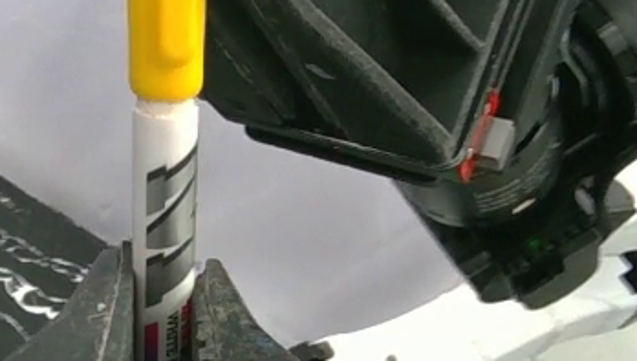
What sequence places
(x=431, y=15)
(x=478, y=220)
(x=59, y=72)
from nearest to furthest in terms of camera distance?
1. (x=431, y=15)
2. (x=478, y=220)
3. (x=59, y=72)

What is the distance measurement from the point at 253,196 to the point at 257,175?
2.4 cm

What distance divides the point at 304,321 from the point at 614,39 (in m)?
0.61

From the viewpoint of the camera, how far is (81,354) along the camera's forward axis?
91mm

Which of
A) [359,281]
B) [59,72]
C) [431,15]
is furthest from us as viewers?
[359,281]

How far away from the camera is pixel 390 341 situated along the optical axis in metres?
0.48

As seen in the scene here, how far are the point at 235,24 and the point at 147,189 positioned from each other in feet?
0.12

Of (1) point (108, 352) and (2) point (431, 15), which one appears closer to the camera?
(1) point (108, 352)

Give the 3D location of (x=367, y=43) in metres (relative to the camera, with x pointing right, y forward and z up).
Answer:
(0.008, 0.149, 0.025)

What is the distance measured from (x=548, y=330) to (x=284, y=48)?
393 mm

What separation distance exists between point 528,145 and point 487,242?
6.7 centimetres

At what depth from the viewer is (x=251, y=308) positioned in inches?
31.60

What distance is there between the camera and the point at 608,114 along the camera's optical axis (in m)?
0.28

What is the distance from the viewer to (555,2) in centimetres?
18.5

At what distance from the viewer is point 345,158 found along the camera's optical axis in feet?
0.60

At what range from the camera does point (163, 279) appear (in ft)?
0.40

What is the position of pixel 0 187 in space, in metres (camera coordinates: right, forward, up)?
(-0.256, 0.607, -0.006)

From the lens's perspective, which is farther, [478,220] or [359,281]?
[359,281]

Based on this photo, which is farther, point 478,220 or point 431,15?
point 478,220

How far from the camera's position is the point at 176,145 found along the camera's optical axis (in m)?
0.11

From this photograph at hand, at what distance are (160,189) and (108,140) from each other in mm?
575

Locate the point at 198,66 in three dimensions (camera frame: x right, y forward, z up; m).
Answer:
(-0.017, 0.111, 0.016)

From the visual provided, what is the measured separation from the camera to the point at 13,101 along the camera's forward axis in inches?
24.82
